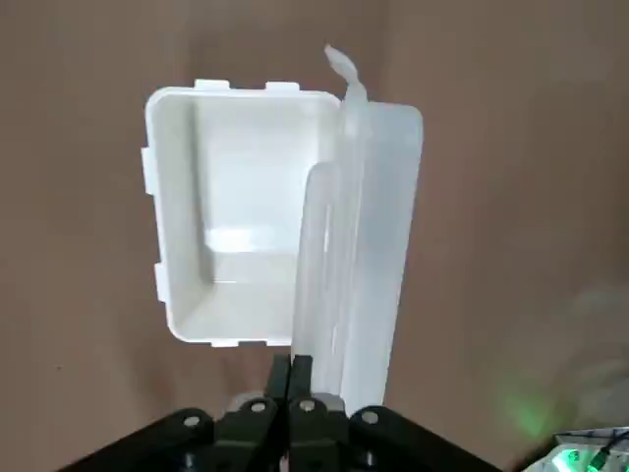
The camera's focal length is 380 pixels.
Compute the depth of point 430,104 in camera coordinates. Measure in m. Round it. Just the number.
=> 0.39
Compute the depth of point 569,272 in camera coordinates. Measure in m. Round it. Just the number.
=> 0.48
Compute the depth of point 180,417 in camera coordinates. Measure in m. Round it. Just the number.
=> 0.10
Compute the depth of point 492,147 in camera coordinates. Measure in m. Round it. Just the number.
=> 0.41
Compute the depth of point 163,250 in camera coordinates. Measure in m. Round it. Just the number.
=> 0.31
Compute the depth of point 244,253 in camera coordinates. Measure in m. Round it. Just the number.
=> 0.43
